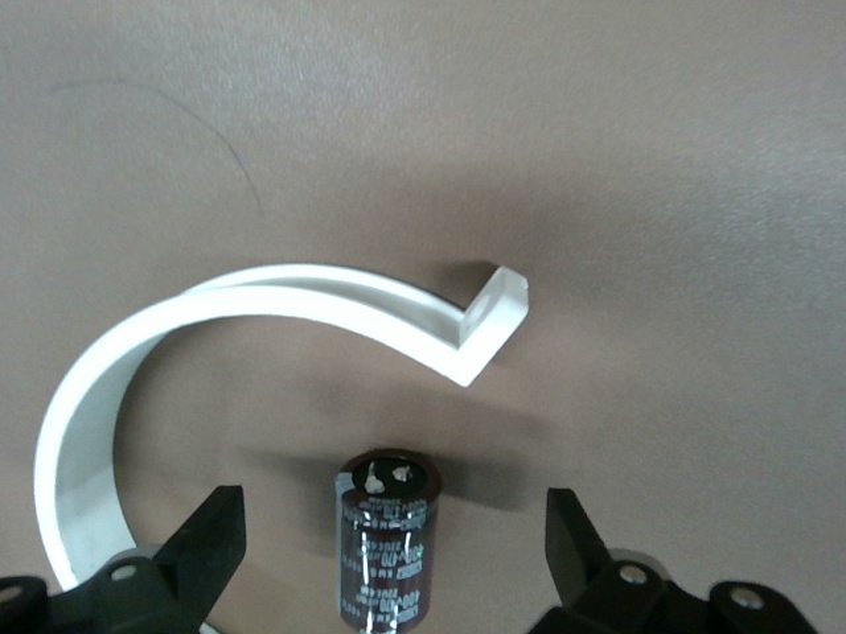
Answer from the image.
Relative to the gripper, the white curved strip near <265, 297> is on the left.
